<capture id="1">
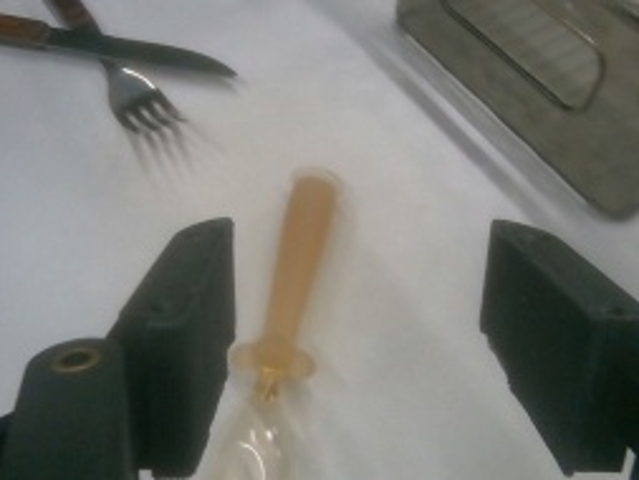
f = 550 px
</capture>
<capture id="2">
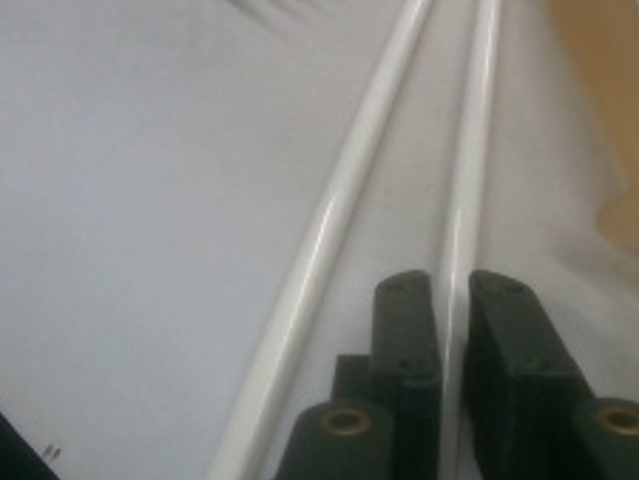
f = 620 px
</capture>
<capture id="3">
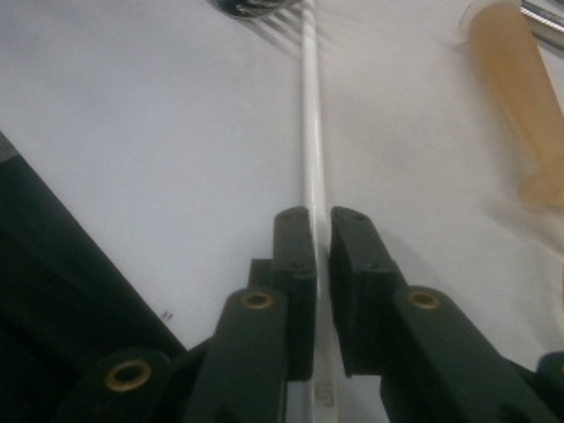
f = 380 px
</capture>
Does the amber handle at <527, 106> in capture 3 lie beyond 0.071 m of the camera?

yes

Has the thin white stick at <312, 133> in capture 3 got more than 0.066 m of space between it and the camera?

yes

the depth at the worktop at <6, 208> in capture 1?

0.225 m

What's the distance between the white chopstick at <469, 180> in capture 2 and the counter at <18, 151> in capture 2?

0.101 m

